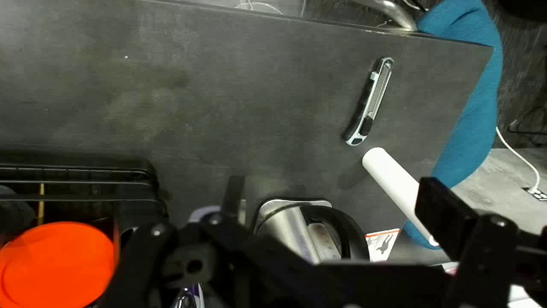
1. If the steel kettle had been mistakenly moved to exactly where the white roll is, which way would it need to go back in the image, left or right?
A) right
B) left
B)
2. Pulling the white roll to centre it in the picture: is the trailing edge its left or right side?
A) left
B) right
B)
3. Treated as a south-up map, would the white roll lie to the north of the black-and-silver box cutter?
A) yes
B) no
A)
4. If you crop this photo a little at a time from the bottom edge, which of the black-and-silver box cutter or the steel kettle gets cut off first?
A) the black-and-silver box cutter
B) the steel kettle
B)
